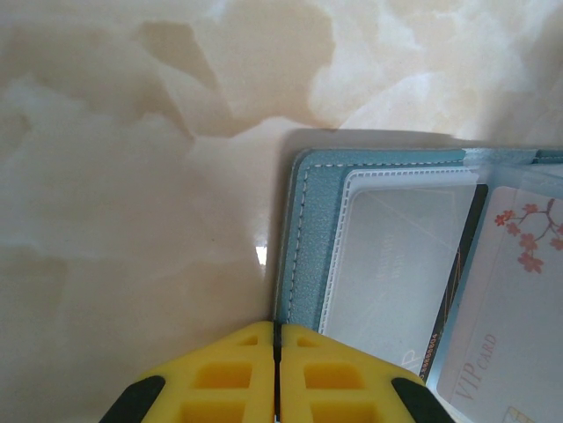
distance from camera to the dark credit card near <452, 291> (inches):
5.0
distance between the dark credit card near <452, 291> and pixel <221, 269> (inches):
3.6
3D dist pixel <54, 247> to pixel <447, 397> (inches):
5.5
